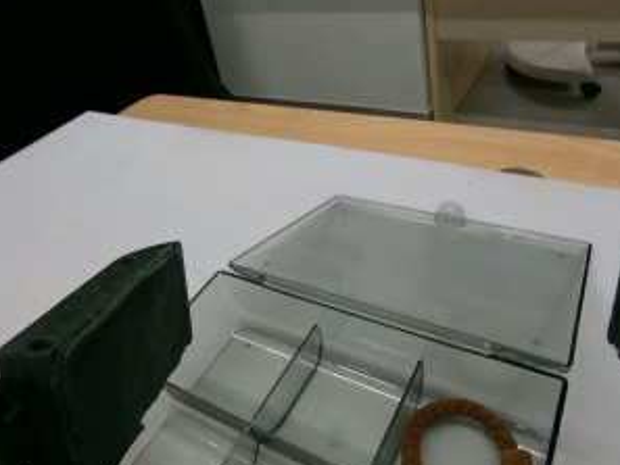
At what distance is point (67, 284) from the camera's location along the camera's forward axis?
0.359 m

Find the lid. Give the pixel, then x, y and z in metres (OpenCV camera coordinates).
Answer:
(418, 276), at (0.068, 0.028, 0.280)

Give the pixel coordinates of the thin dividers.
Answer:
(297,378)

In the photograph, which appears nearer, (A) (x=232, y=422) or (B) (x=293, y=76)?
(A) (x=232, y=422)

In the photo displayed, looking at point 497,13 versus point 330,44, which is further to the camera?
point 330,44

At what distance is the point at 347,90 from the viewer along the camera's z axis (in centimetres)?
160.2

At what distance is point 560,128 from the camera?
139.0cm

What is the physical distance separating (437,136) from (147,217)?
0.279 metres

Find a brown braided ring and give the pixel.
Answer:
(460, 436)

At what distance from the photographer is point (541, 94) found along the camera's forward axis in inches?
61.81

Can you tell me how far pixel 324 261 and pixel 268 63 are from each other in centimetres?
150.7

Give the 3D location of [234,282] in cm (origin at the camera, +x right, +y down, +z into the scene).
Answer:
(-4.1, 2.8, 26.1)

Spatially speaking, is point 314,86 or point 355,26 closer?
point 355,26

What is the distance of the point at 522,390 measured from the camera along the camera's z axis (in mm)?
186

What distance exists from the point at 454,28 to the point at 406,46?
15.7 cm

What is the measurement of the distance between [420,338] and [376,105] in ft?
4.883

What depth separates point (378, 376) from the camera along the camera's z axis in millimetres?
234

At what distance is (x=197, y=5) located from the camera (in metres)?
1.553

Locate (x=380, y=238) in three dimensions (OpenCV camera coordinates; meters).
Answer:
(0.050, 0.004, 0.313)

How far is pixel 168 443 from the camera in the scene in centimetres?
23.7
